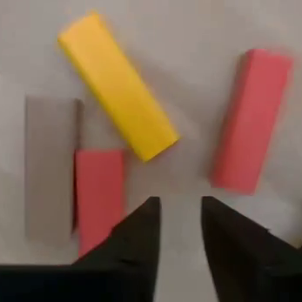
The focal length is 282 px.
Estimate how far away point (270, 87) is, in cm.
14.5
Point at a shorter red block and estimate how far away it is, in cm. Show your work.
Position in the image: (99, 196)
Endpoints: (76, 203), (124, 201)
Size in the image = √((124 - 76)² + (203 - 201)²) = 48 px
Physical size ≈ 2.5 cm
Distance from the camera = focal length · physical size / size in the image = 282 · 2.5 / 48 = 14.7 cm
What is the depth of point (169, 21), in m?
0.15
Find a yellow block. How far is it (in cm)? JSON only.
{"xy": [117, 84], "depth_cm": 13.7}
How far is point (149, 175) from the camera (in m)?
0.16
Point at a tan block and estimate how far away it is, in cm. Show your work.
Position in the image: (51, 165)
Endpoints: (50, 99), (50, 244)
Size in the image = 244 - 99 = 145 px
Physical size ≈ 7.5 cm
Distance from the camera = focal length · physical size / size in the image = 282 · 7.5 / 145 = 14.6 cm
